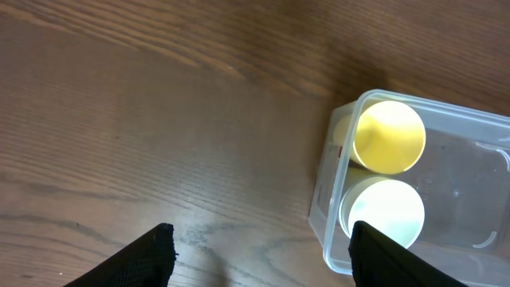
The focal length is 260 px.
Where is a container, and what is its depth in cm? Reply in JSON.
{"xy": [457, 176], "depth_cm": 36.6}
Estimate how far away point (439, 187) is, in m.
0.36
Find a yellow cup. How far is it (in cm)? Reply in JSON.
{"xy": [388, 146], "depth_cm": 31.1}
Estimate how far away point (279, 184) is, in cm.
34.5
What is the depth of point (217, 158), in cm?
33.6
